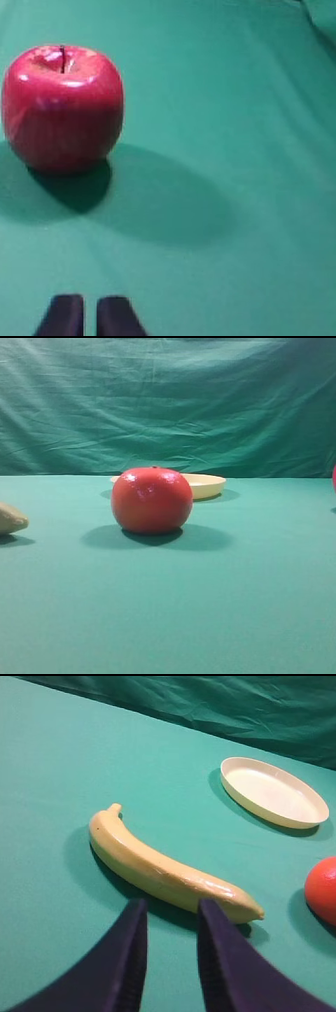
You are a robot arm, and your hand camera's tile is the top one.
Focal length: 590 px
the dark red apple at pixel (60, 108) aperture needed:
71 millimeters
